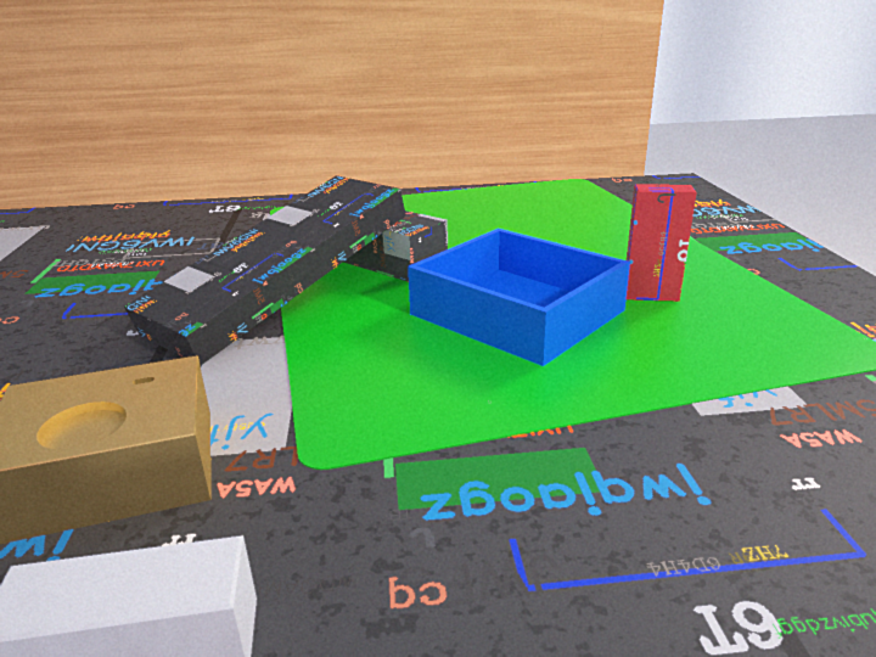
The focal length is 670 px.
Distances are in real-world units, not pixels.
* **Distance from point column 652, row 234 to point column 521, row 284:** 10.0 cm
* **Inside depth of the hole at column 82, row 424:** 0.5 cm
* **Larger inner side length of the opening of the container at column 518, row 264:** 10.3 cm
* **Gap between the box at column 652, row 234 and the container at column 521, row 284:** 1.5 cm
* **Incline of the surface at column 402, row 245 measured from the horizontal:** 90°
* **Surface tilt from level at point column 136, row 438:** 2°
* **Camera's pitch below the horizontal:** 27°
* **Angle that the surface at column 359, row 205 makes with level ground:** 12°
